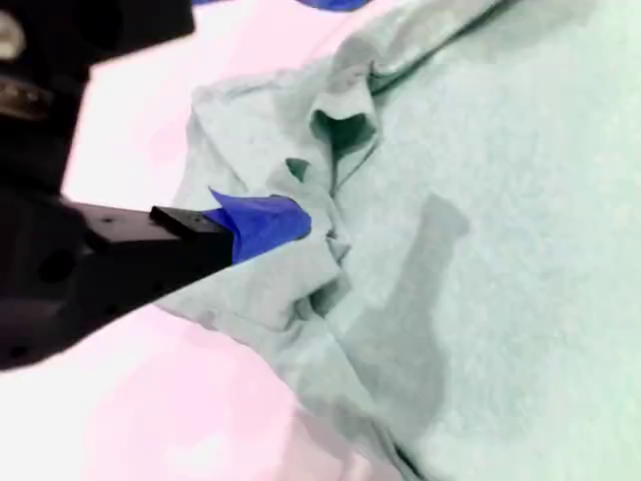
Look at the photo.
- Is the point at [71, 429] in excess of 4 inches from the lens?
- Yes
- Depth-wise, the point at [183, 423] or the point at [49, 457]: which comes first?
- The point at [183, 423]
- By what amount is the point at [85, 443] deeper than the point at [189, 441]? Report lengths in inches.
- About 1.6 inches
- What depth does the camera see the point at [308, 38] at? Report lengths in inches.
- About 7.5 inches
